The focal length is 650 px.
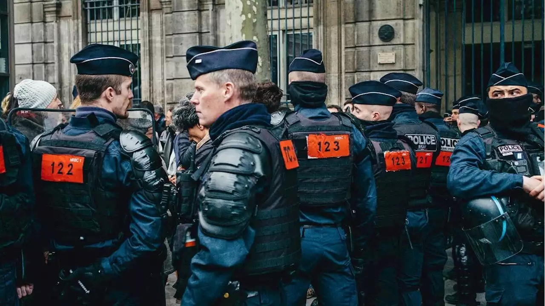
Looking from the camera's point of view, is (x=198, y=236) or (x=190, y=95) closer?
(x=198, y=236)

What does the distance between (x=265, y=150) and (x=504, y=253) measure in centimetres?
216

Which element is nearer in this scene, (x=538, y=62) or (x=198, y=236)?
(x=198, y=236)

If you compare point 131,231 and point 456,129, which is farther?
point 456,129

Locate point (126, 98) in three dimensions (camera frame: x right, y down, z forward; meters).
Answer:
(-0.80, -0.30, 3.55)

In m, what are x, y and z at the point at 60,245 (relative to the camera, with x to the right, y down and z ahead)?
(-1.12, 0.49, 3.45)

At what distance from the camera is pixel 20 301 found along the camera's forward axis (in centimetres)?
365

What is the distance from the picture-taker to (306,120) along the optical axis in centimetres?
439

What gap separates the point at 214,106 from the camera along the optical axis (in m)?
2.85

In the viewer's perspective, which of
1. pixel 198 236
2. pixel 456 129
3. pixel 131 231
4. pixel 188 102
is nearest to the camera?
pixel 198 236

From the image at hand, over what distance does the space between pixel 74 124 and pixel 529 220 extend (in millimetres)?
2809

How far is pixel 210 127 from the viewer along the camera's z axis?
291cm

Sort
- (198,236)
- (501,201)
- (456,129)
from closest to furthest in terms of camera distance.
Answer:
(198,236), (501,201), (456,129)

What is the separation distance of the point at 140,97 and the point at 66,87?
164cm

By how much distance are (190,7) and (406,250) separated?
8.35m

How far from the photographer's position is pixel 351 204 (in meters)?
4.45

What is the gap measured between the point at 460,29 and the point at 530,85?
207 inches

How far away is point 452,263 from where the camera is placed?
825 centimetres

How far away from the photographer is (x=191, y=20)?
1248cm

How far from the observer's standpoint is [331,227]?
4176mm

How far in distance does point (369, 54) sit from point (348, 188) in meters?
7.49

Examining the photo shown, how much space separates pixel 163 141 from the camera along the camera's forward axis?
9820 mm

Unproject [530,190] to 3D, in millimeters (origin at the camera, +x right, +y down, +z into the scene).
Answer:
(1598, 230, 4043)
